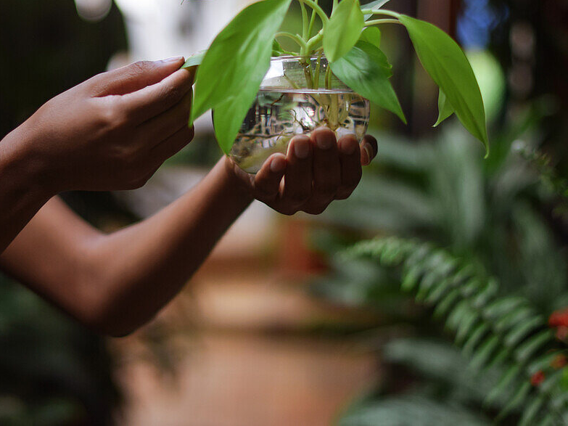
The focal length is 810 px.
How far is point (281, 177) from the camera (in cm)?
64.6
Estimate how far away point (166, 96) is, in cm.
61.9
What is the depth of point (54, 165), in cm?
61.8
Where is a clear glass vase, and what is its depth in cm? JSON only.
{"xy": [297, 109], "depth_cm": 63.8}
